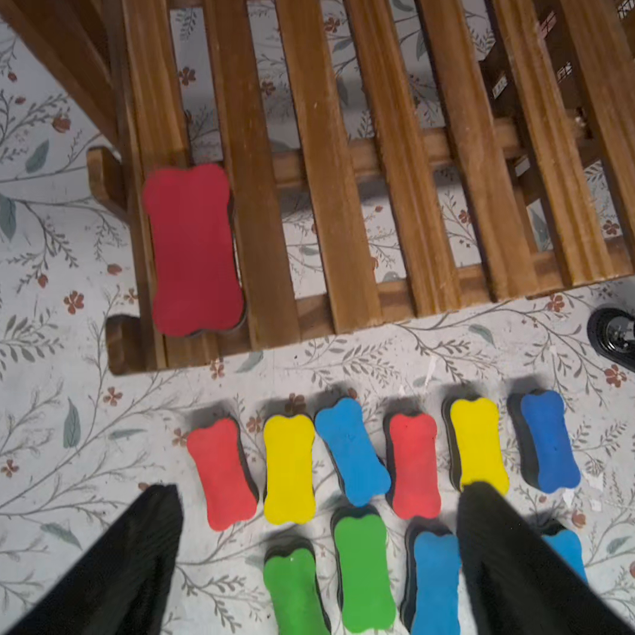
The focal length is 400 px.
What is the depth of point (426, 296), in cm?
19.6
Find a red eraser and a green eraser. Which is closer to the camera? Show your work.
Red eraser: at (200, 302), depth ≈ 17.0 cm
Green eraser: at (291, 568), depth ≈ 29.1 cm
Depths: 17.0 < 29.1
Answer: red eraser
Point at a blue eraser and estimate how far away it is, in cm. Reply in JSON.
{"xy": [339, 421], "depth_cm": 31.1}
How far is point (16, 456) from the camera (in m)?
0.307
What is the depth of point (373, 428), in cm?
32.9
